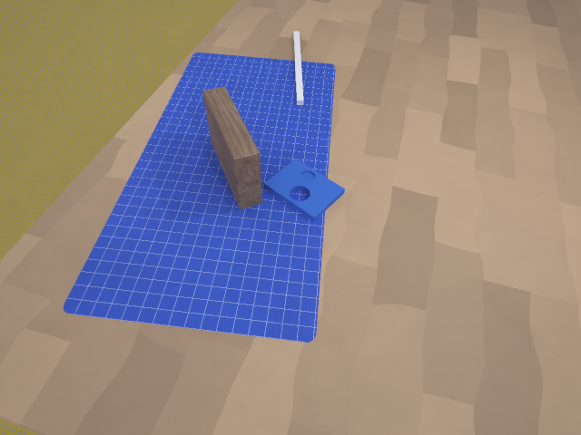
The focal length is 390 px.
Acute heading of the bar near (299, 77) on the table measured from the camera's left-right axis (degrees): 89
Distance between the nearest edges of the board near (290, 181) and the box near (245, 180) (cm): 1.2
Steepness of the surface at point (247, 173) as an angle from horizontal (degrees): 90
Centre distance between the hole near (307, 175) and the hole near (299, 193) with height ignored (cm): 3.5
